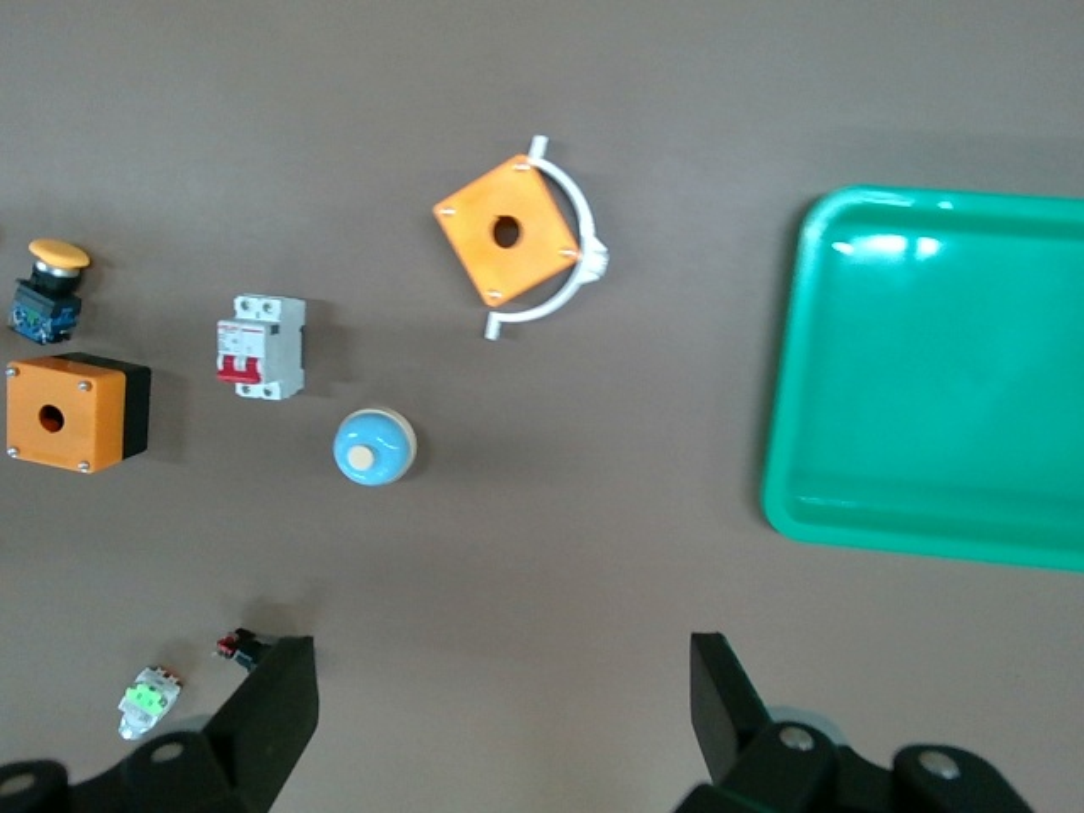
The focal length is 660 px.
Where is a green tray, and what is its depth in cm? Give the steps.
Position in the image: (949, 373)
Edge pixels: (920, 554), (944, 189)
Apparent size = sqrt((944 - 920)**2 + (554 - 189)**2) = 366 px
Physical size ~ 26.5 cm
Depth = focal length * physical size / apparent size = 660 * 26.5 / 366 = 47.8 cm
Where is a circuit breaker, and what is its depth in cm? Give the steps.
Position in the image: (261, 346)
Edge pixels: (259, 398), (261, 295)
Apparent size = sqrt((261 - 259)**2 + (398 - 295)**2) = 103 px
Physical size ~ 7.8 cm
Depth = focal length * physical size / apparent size = 660 * 7.8 / 103 = 50.0 cm
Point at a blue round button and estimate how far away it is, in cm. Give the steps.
Position in the image: (375, 449)
Edge pixels: (332, 447), (415, 447)
Apparent size = 415 - 332 = 83 px
Physical size ~ 6.4 cm
Depth = focal length * physical size / apparent size = 660 * 6.4 / 83 = 50.9 cm
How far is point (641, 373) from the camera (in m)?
0.512
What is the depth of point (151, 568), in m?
0.595
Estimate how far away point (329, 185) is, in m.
0.504
